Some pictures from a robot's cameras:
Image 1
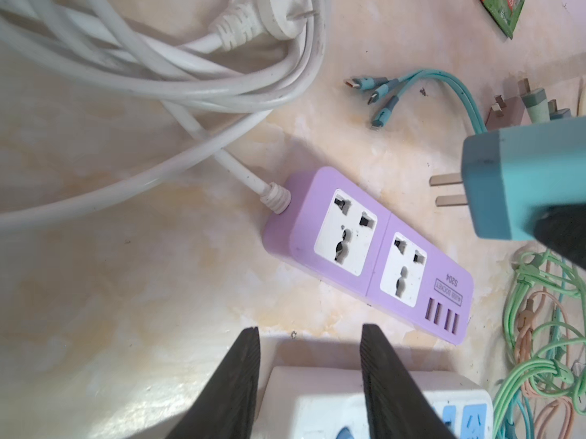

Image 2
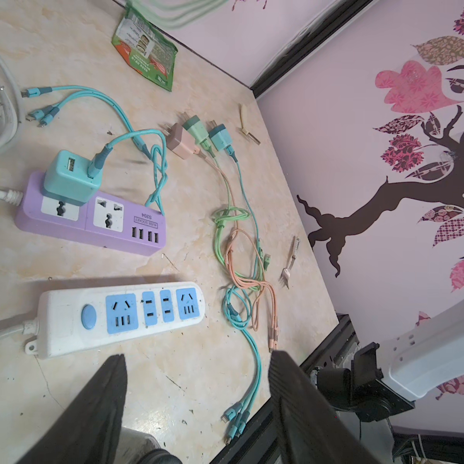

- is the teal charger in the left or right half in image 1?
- Right
